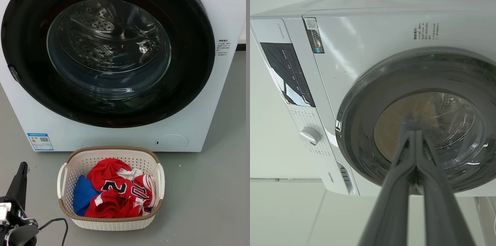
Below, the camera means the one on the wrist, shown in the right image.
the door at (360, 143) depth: 521 millimeters.
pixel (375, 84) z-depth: 379 millimeters.
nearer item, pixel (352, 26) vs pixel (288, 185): Pixel (352, 26).
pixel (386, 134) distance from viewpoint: 529 millimeters.
